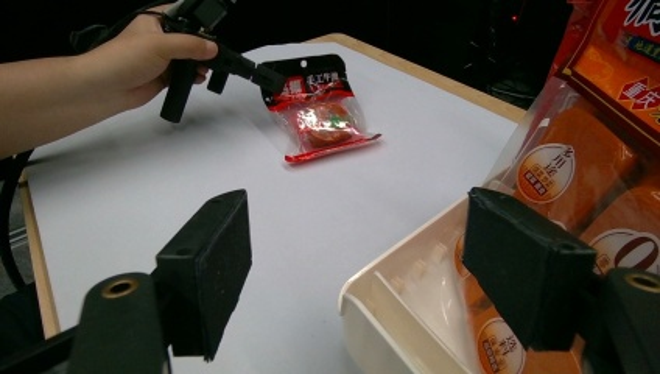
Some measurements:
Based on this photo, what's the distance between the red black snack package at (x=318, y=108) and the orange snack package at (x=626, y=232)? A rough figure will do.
13 in
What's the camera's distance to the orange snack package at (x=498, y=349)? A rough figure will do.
7 in
